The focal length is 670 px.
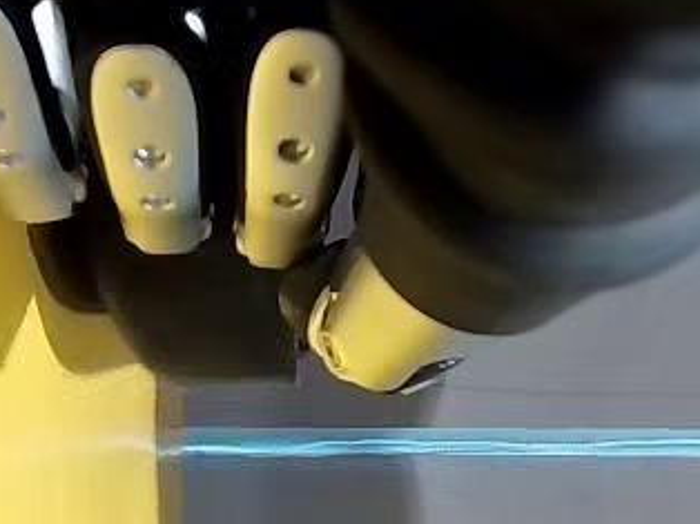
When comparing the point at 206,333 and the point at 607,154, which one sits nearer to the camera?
the point at 607,154

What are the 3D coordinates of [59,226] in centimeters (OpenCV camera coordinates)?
(-5.4, -0.7, 12.0)

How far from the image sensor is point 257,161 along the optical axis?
0.09 metres

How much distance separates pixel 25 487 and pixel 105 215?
0.287ft

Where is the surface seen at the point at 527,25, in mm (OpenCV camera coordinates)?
(13, -17, 54)

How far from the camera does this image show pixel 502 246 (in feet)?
0.22

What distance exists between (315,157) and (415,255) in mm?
25

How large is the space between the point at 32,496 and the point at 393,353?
12.6 centimetres

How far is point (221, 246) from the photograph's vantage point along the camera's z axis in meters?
0.12

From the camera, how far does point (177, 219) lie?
10.1 cm

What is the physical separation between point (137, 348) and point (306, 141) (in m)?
0.07

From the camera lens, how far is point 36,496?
6.62 inches

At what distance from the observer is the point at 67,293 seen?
0.14 metres

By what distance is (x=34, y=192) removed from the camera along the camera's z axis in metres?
0.10

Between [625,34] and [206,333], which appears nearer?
[625,34]

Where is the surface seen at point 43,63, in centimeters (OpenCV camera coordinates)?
(-3.9, -2.5, 8.5)

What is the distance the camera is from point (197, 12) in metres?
0.09

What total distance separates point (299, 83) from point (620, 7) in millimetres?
39

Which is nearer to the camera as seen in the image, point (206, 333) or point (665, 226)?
point (665, 226)

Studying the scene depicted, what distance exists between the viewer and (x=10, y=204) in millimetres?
98
